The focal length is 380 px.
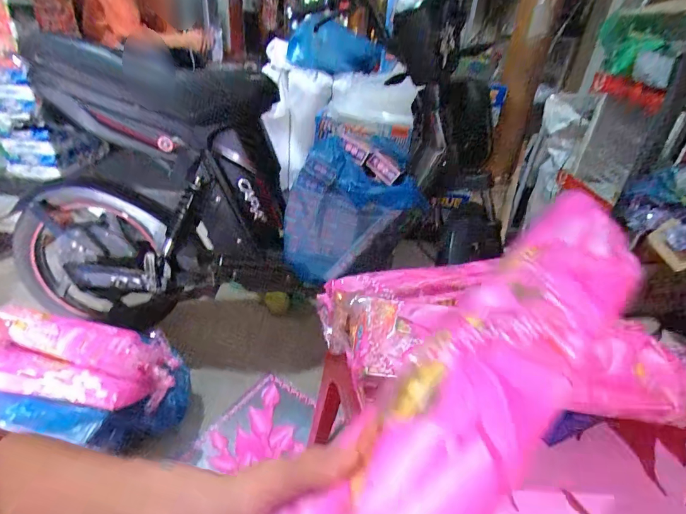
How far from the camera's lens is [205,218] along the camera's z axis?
104.1cm

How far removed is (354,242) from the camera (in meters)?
1.01

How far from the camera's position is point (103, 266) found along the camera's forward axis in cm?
101.4

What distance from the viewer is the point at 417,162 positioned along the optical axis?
130.5 centimetres

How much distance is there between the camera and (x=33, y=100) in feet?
5.41

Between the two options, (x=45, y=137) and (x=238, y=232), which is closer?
(x=238, y=232)

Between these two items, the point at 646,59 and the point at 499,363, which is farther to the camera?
the point at 646,59

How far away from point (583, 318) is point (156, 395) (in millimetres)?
874

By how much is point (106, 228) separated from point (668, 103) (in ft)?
5.35

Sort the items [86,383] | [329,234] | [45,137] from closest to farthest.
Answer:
[86,383], [329,234], [45,137]

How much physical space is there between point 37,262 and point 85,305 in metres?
0.18

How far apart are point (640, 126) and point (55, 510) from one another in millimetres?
1725

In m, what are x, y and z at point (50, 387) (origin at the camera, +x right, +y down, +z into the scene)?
(-0.611, 0.273, 0.798)

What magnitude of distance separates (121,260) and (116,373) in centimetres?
38.9

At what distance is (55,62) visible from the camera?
0.84m

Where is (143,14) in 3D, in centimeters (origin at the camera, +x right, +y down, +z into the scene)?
(-105.2, -127.8, 201.7)

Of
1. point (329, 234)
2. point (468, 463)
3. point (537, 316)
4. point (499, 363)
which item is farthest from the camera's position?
point (329, 234)

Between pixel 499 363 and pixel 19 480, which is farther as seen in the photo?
pixel 19 480

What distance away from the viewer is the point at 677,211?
818 mm

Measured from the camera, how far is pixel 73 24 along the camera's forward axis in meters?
1.92

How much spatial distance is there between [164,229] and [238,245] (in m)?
0.20

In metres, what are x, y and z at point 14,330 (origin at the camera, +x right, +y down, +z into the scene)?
(-0.734, 0.164, 0.854)

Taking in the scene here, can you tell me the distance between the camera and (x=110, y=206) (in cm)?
103.3
